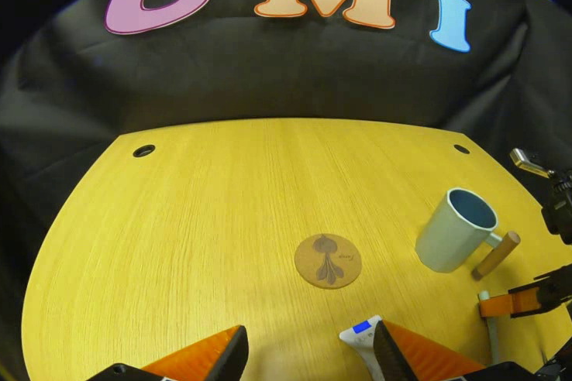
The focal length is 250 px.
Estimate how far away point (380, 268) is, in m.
0.265
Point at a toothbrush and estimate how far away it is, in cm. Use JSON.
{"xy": [491, 326], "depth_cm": 20.3}
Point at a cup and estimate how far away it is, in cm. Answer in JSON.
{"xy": [456, 229], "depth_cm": 21.5}
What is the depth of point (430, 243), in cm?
25.7
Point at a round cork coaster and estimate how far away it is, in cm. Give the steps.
Location: (327, 260)
Opposite edges: (294, 261), (361, 261)
Apparent size = 361 - 294 = 67 px
Real size ≈ 7.3 cm
Distance = focal length × real size / apparent size = 250 × 7.3 / 67 = 27.2 cm
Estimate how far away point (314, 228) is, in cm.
29.5
